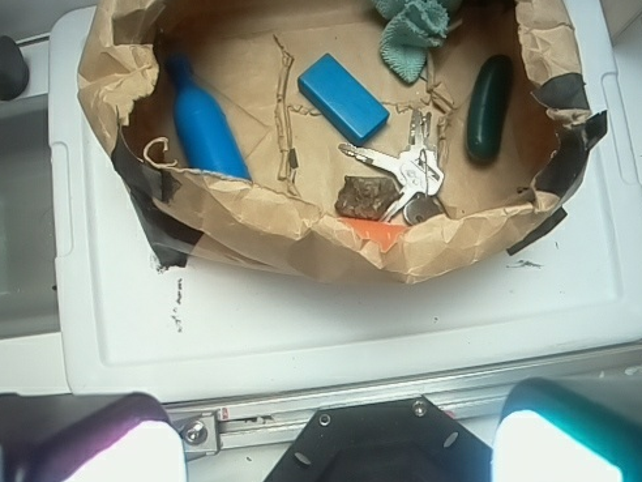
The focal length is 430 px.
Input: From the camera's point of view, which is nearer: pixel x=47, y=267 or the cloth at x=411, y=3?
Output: cloth at x=411, y=3
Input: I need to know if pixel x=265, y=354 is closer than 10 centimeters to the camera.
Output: No.
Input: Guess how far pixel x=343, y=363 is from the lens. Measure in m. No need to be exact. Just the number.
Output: 0.28
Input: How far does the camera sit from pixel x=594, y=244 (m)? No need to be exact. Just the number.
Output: 0.29
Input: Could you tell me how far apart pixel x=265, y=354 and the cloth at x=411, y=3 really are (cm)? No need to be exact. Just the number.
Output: 24
